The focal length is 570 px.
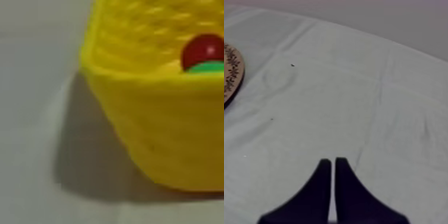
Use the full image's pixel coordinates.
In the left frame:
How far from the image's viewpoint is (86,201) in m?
0.441

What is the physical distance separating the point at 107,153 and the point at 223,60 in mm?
138

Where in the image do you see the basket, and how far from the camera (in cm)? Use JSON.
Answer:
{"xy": [215, 127], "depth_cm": 37.2}

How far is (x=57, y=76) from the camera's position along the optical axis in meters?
0.631

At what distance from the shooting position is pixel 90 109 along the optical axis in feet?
1.828

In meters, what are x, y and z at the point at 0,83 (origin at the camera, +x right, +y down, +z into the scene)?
(-0.132, -0.034, 0.659)

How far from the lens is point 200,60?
515 mm

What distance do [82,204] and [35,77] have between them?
24.2cm

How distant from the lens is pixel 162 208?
415mm

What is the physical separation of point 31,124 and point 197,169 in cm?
21.6

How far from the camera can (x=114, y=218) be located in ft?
1.368

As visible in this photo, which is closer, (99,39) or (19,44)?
(99,39)

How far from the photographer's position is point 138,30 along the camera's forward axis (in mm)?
547

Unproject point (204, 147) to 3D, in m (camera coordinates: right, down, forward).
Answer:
(0.064, 0.025, 0.385)

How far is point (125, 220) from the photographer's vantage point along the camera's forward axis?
1.357 ft

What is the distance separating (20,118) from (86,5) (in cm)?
22.8
